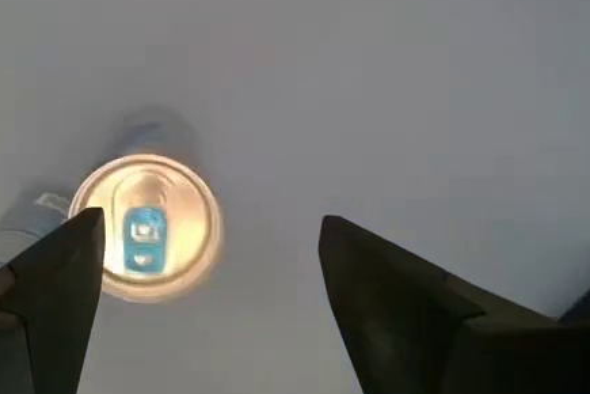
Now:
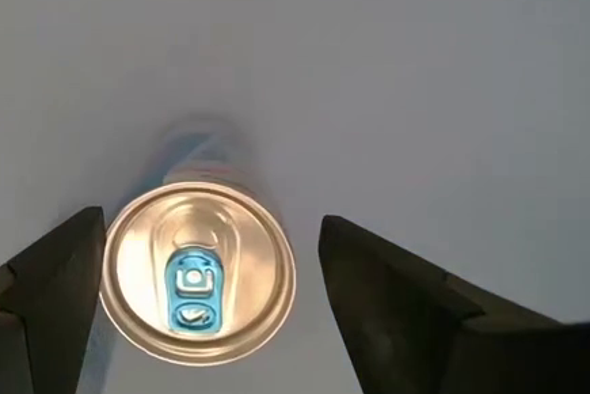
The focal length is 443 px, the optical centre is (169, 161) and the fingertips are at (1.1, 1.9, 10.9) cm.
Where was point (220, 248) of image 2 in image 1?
[165, 207]
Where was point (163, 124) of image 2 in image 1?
[119, 112]
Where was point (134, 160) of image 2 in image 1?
[91, 139]
